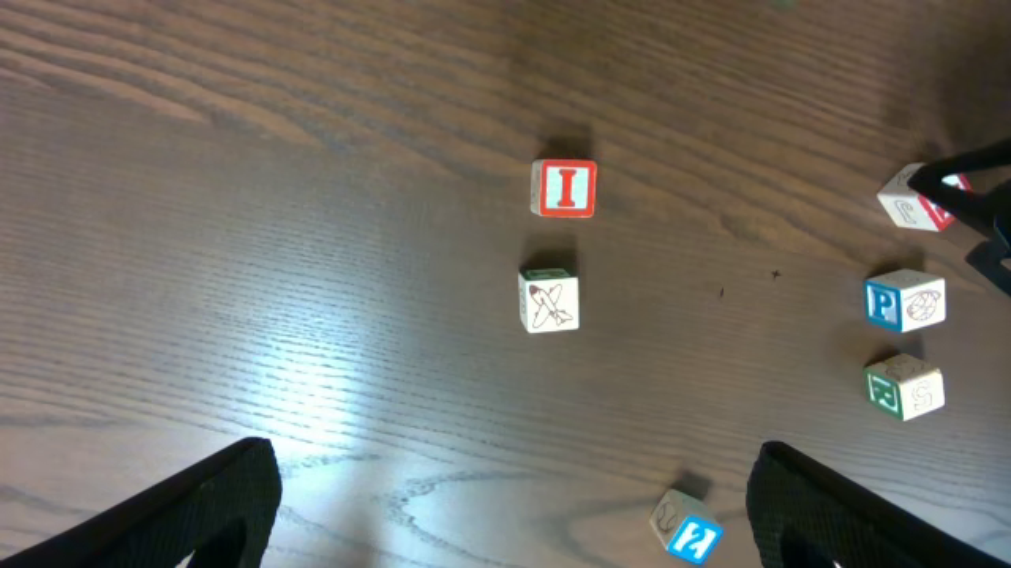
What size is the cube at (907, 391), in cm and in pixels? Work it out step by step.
Actual span ≈ 4.0 cm
Edges: (894, 357), (916, 416)
Span in the image = √((916 - 894)² + (416 - 357)²) = 63 px
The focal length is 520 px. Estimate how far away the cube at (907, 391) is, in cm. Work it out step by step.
Depth = focal length · actual span / span in the image = 520 · 4.0 / 63 = 33.0 cm
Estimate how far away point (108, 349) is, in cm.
29.2
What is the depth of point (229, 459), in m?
0.08
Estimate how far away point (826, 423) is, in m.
0.36
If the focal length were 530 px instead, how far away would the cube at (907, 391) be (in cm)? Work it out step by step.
Depth = focal length · actual span / span in the image = 530 · 4.0 / 63 = 33.7 cm
